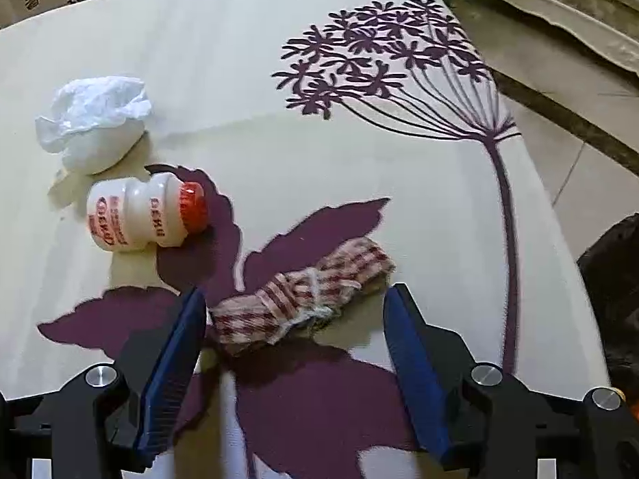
* **the red cap depth (from camera) (cm):** 13.6
* **distance camera to the crumpled white tissue (cm):** 15.3
* **the table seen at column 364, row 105 vs the red-checked cloth scrap nearer camera:** red-checked cloth scrap
* **the red-checked cloth scrap size along longest axis (cm):** 5.9
